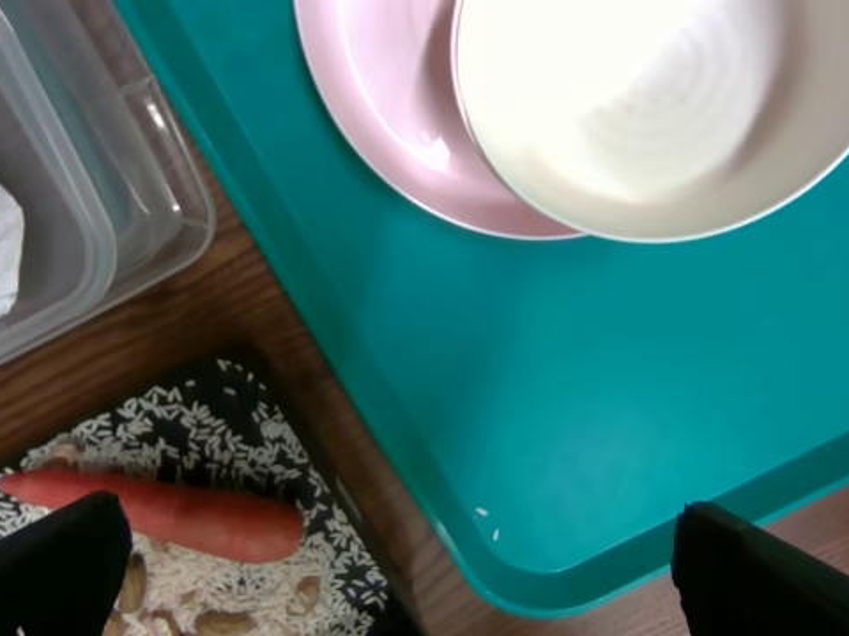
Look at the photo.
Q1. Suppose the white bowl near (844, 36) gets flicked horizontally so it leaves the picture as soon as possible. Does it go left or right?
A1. right

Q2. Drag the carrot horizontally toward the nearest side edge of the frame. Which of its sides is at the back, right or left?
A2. right

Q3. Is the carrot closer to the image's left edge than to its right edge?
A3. yes

